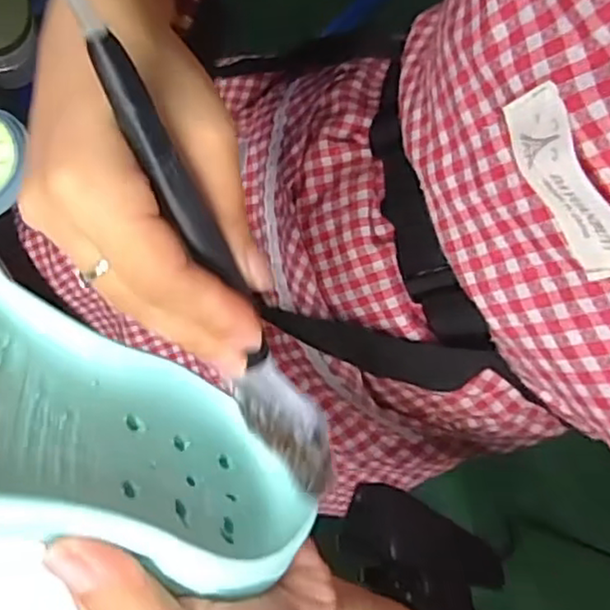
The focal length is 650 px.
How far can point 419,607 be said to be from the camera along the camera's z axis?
0.970 feet

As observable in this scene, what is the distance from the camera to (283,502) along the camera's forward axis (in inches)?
9.68

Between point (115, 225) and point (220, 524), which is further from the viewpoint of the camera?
point (220, 524)

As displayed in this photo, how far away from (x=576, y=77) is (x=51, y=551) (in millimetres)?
213

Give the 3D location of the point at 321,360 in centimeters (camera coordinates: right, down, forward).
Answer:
(0.4, 2.8, 41.3)

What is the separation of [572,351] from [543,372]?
25 mm

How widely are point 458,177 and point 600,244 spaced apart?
68 mm

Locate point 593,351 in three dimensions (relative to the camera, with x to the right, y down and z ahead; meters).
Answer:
(0.098, 0.012, 0.266)

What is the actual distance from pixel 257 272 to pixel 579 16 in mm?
128

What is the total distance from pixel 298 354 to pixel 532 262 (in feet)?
0.595

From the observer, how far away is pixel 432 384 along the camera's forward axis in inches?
14.89

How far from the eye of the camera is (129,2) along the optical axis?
183 mm

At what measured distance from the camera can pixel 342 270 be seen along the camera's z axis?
0.374 m

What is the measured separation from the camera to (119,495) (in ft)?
0.679

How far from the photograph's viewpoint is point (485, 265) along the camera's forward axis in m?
0.291

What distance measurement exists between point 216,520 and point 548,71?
0.187 m

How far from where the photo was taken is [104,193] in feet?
0.547

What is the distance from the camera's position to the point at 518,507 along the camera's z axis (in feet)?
1.771

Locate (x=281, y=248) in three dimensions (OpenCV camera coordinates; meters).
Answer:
(-0.019, -0.038, 0.403)
